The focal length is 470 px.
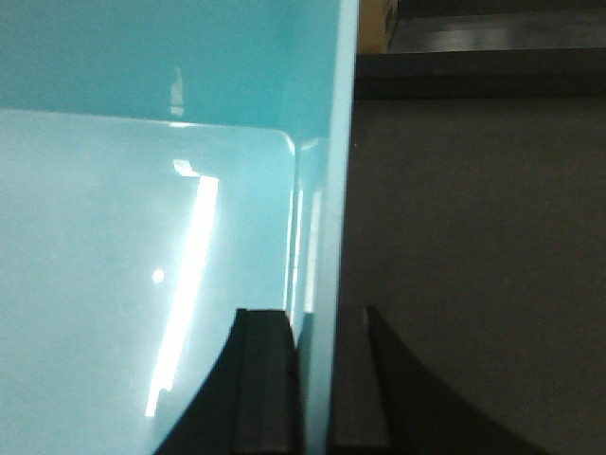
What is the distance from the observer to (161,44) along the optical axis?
0.19 metres

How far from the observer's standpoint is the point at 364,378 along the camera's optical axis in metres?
0.08

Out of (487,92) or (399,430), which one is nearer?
(399,430)

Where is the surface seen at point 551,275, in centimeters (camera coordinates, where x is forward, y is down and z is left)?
(51.9, 6.9, -27.4)

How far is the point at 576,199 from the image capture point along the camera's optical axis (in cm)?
59.2

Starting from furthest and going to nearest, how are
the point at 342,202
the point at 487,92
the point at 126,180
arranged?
1. the point at 487,92
2. the point at 126,180
3. the point at 342,202

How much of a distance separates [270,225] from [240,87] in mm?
61

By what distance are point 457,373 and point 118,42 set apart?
16.20 inches

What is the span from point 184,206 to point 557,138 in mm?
641

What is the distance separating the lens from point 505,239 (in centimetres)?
56.7

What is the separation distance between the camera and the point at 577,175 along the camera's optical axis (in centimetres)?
62.0

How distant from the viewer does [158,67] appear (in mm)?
197

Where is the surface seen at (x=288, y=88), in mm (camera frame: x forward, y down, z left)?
(194, -51, 6)

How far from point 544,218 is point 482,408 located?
267mm

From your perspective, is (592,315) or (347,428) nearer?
(347,428)

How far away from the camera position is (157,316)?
189mm

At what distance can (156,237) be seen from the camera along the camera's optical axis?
0.659 ft

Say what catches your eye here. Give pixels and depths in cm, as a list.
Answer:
- blue bin (113, 237): 20.2 cm
